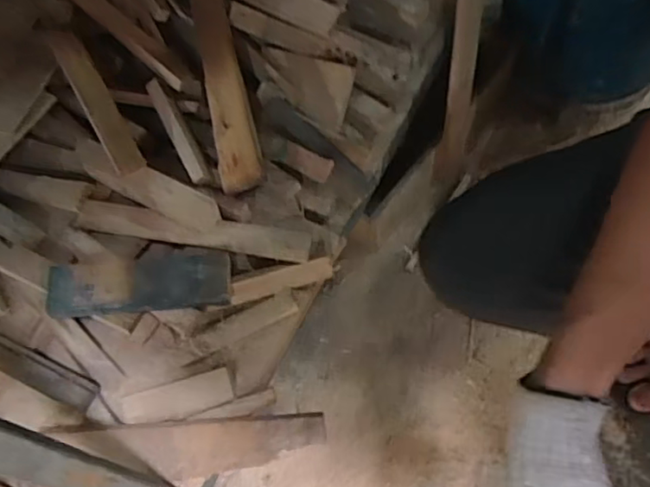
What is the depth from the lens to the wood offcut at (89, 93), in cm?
63.9
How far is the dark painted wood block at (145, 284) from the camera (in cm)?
60.0
